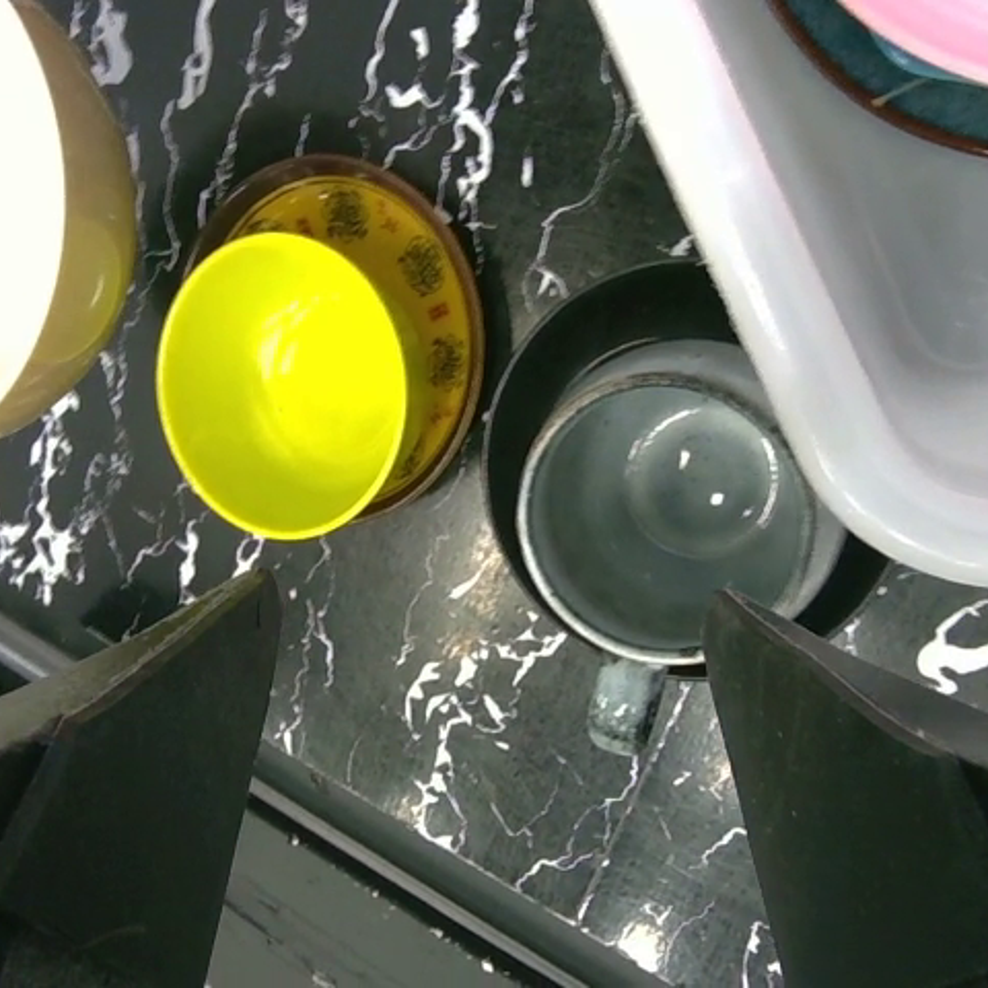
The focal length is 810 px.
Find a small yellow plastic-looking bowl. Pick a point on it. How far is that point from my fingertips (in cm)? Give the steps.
Where the fingertips would meet: at (482, 608), depth ≈ 14.9 cm
Small yellow plastic-looking bowl: at (280, 390), depth ≈ 34.7 cm
Ahead = object depth - fingertip depth = 34.7 - 14.9 = 19.8 cm
Right of the fingertips ≈ -8.9 cm
Down from the fingertips ≈ -6.8 cm
Total distance = sqrt(ahead^2 + right^2 + down^2) = sqrt(19.8^2 + (-8.9)^2 + (-6.8)^2) = 22.7 cm
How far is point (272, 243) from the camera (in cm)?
29.3
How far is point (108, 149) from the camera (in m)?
0.264
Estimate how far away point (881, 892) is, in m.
0.080
